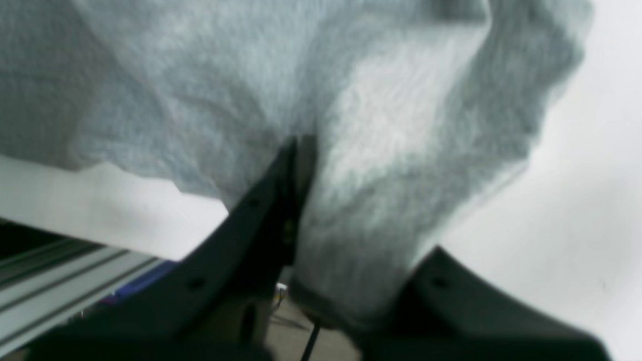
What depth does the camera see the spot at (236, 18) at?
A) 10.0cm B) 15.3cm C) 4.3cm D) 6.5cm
B) 15.3cm
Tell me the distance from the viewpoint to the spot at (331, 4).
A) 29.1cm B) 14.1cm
B) 14.1cm
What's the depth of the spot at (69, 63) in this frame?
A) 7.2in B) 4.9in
A) 7.2in
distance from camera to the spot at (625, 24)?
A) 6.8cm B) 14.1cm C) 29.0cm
B) 14.1cm
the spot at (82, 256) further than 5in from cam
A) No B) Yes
B) Yes
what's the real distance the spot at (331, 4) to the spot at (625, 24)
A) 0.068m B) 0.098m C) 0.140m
C) 0.140m
